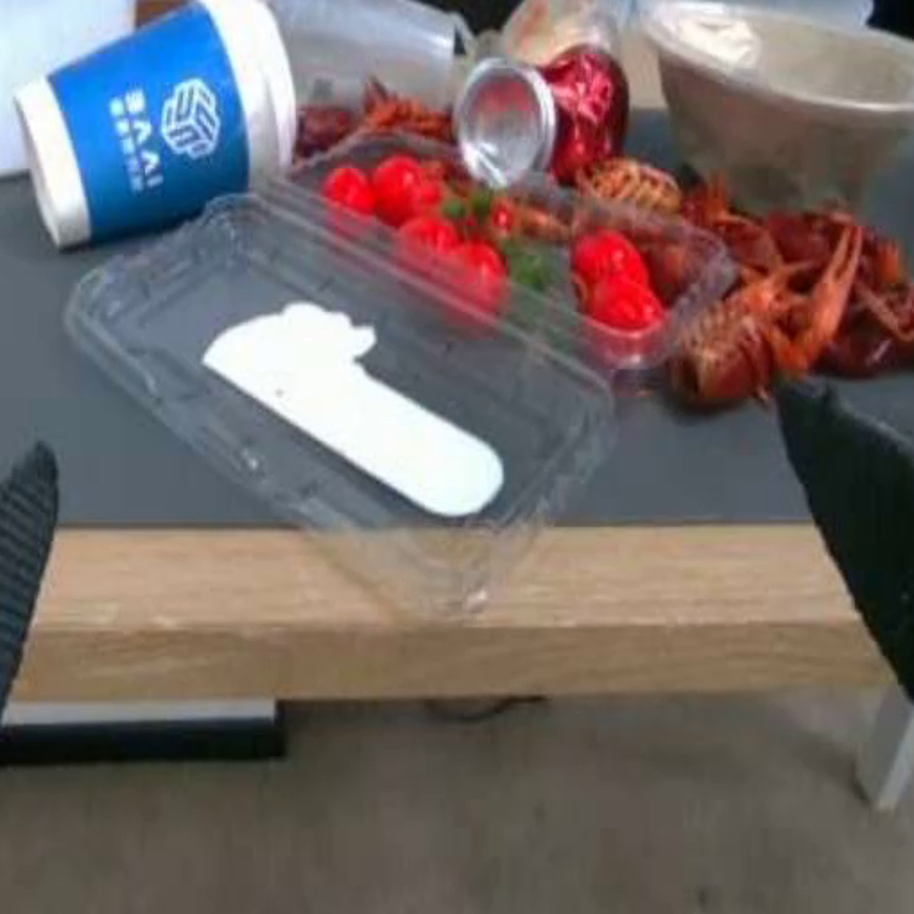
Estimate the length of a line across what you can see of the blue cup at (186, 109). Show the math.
True size ≈ 12.2 cm
Edges: (34, 183), (288, 61)
Apparent size = √((288 - 34)² + (183 - 61)²) = 282 px
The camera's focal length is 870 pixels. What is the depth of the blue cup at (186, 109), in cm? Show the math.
Distance = focal length × true size / apparent size = 870 × 12.2 / 282 = 37.6 cm
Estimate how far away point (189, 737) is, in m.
1.097
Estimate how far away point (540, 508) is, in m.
0.257
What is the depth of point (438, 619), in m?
0.235
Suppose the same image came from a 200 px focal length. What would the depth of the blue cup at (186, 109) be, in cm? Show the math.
Distance = focal length × true size / apparent size = 200 × 12.2 / 282 = 8.7 cm
